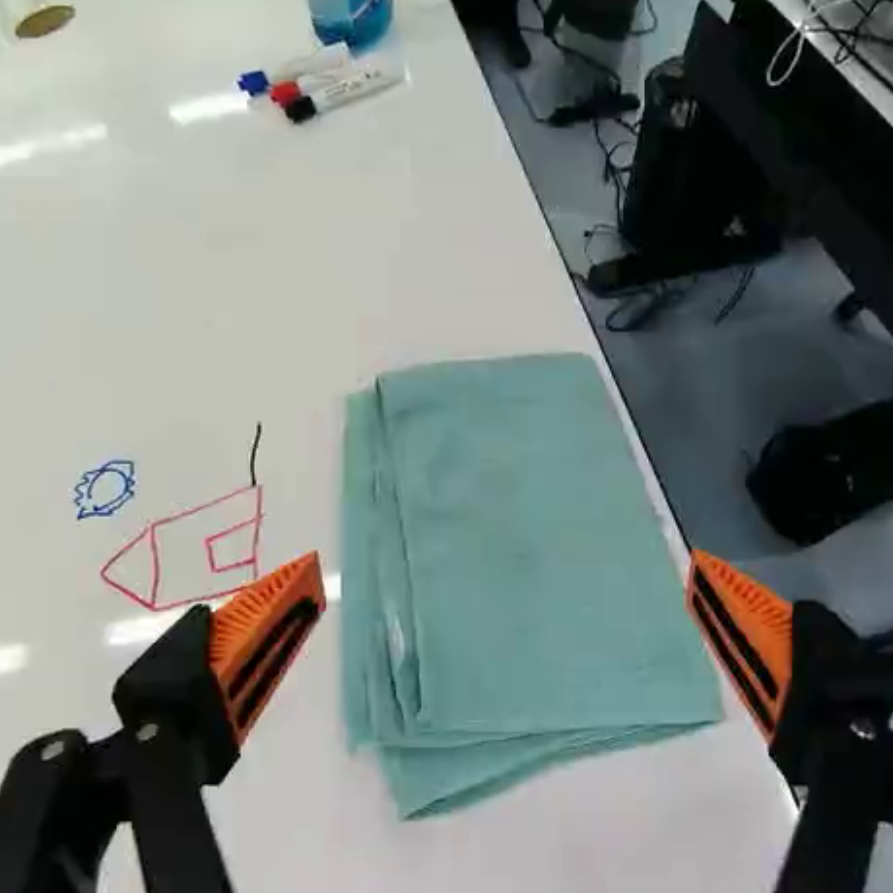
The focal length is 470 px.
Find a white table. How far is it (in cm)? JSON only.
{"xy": [152, 228], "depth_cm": 40.6}
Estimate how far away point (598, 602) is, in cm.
26.6
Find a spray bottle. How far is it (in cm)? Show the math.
Position in the image: (350, 6)
Edges: (311, 12), (393, 12)
Apparent size = 393 - 311 = 82 px
Real size ~ 8.7 cm
Distance from the camera = focal length * real size / apparent size = 470 * 8.7 / 82 = 49.9 cm
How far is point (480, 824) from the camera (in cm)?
23.6
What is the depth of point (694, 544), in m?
1.063
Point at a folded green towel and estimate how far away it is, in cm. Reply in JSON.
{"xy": [511, 480], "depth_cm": 29.3}
